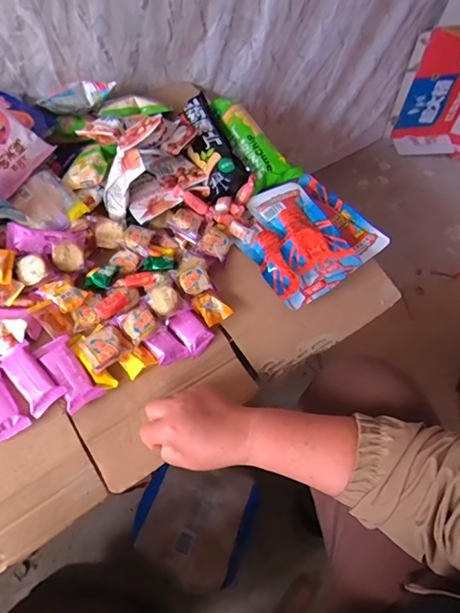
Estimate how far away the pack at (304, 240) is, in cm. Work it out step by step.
Edges: (268, 189), (337, 280)
True size ≈ 17.5 cm
Size in pixels = √((337 - 268)² + (280 - 189)²) = 114 px
Focal length ≈ 400 px
Depth = focal length × true size / size in pixels = 400 × 17.5 / 114 = 61.4 cm
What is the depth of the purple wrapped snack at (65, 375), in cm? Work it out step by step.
Edges: (47, 342), (87, 403)
True size ≈ 9.0 cm
Size in pixels = √((87 - 47)² + (403 - 342)²) = 73 px
Depth = focal length × true size / size in pixels = 400 × 9.0 / 73 = 49.3 cm
